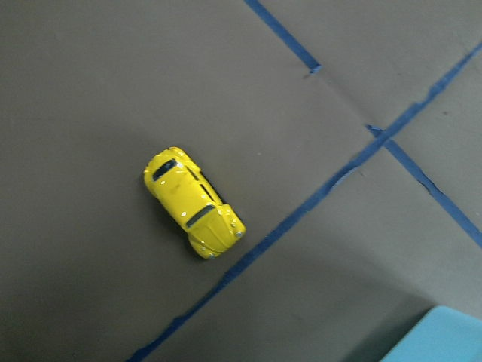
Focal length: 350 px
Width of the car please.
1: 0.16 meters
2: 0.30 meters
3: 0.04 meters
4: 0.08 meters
3
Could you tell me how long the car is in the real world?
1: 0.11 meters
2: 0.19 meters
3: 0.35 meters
1
